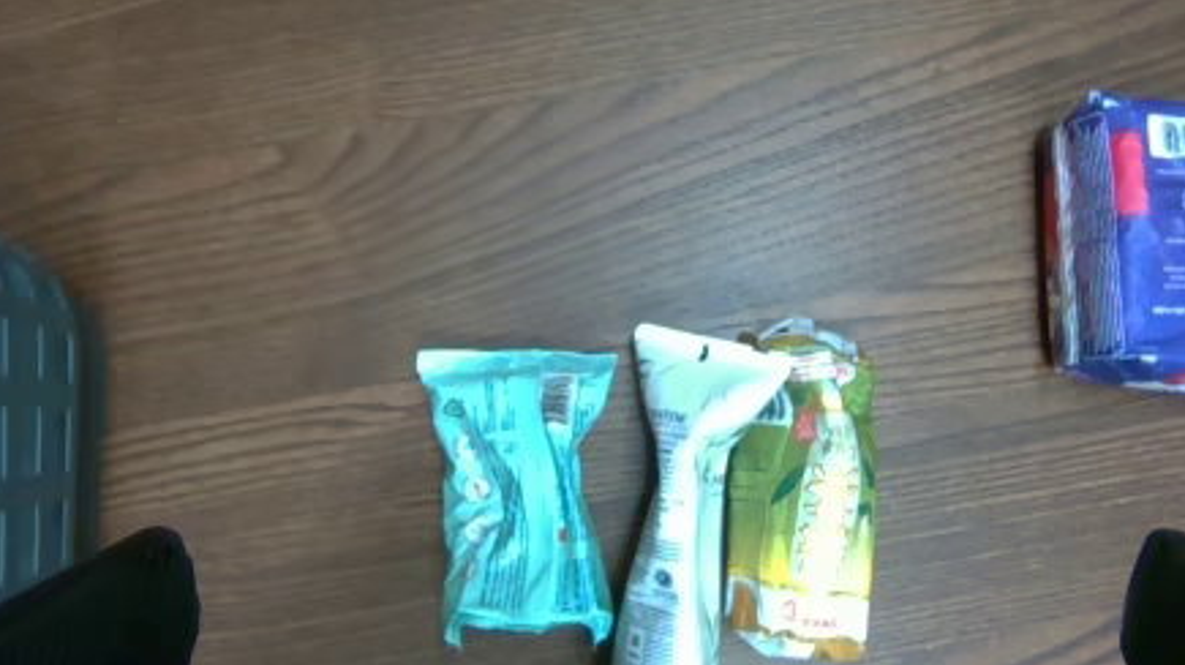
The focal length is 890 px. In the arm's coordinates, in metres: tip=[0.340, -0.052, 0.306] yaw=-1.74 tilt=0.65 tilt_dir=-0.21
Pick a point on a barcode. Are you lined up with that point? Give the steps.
Barcode: pixel (1180, 137)
Spot straight below the gripper: (618, 472)
Offset right in the image ≈ 0.237 m
Offset up in the image ≈ 0.143 m
Image right, in the arm's axes = (cos(yaw), sin(yaw)) = (cos(-1.74), sin(-1.74)) = (-0.168, -0.986)
Image up, in the arm's axes = (-sin(yaw), cos(yaw)) = (0.986, -0.168)
Move = offset right * image right + offset up * image up = 0.237 * (-0.168, -0.986) + 0.143 * (0.986, -0.168) = (0.101, -0.258) m
Goal = tip + move = (0.340, -0.052) + (0.101, -0.258) = (0.441, -0.310) m
Length of the move = sqrt(0.101^2 + (-0.258)^2) = 0.277 m
Lined up (within 0.02 m)? 0.277 >= 0.02, so no
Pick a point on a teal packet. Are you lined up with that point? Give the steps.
Teal packet: pixel (516, 399)
Spot straight below the gripper: (618, 472)
Offset right in the image ≈ -0.045 m
Offset up in the image ≈ 0.032 m
Image right, in the arm's axes = (cos(yaw), sin(yaw)) = (cos(-1.74), sin(-1.74)) = (-0.168, -0.986)
Image up, in the arm's axes = (-sin(yaw), cos(yaw)) = (0.986, -0.168)
Move = offset right * image right + offset up * image up = -0.045 * (-0.168, -0.986) + 0.032 * (0.986, -0.168) = (0.039, 0.039) m
Goal = tip + move = (0.340, -0.052) + (0.039, 0.039) = (0.379, -0.013) m
Length of the move = sqrt(0.039^2 + 0.039^2) = 0.055 m
Lined up (within 0.02 m)? 0.055 >= 0.02, so no
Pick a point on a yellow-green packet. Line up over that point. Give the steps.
Yellow-green packet: pixel (799, 551)
Spot straight below the gripper: (618, 472)
Offset right in the image ≈ 0.073 m
Offset up in the image ≈ -0.029 m
Image right, in the arm's axes = (cos(yaw), sin(yaw)) = (cos(-1.74), sin(-1.74)) = (-0.168, -0.986)
Image up, in the arm's axes = (-sin(yaw), cos(yaw)) = (0.986, -0.168)
Move = offset right * image right + offset up * image up = 0.073 * (-0.168, -0.986) + (-0.029) * (0.986, -0.168) = (-0.041, -0.067) m
Goal = tip + move = (0.340, -0.052) + (-0.041, -0.067) = (0.299, -0.119) m
Length of the move = sqrt((-0.041)^2 + (-0.067)^2) = 0.079 m
Lined up already (within 0.02 m)? 0.079 >= 0.02, so no
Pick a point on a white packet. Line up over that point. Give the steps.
White packet: pixel (709, 377)
Spot straight below the gripper: (618, 472)
Offset right in the image ≈ 0.037 m
Offset up in the image ≈ 0.041 m
Image right, in the arm's axes = (cos(yaw), sin(yaw)) = (cos(-1.74), sin(-1.74)) = (-0.168, -0.986)
Image up, in the arm's axes = (-sin(yaw), cos(yaw)) = (0.986, -0.168)
Move = offset right * image right + offset up * image up = 0.037 * (-0.168, -0.986) + 0.041 * (0.986, -0.168) = (0.034, -0.043) m
Goal = tip + move = (0.340, -0.052) + (0.034, -0.043) = (0.374, -0.095) m
Length of the move = sqrt(0.034^2 + (-0.043)^2) = 0.055 m
Lined up already (within 0.02 m)? 0.055 >= 0.02, so no
